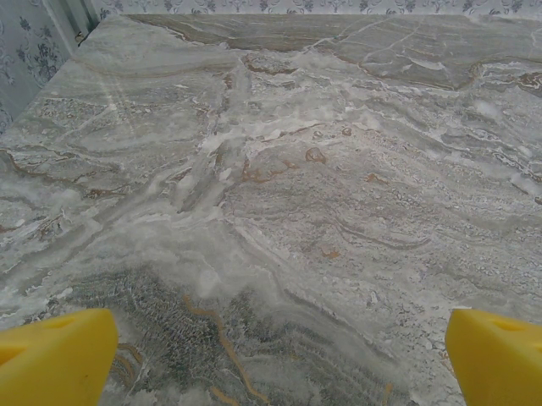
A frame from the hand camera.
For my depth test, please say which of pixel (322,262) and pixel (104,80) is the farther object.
pixel (104,80)
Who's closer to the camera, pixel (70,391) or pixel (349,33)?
pixel (70,391)
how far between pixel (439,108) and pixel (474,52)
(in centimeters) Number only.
10.0
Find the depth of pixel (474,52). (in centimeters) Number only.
29.9
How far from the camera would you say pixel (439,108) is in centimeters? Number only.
25.1
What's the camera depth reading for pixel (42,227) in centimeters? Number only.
19.1
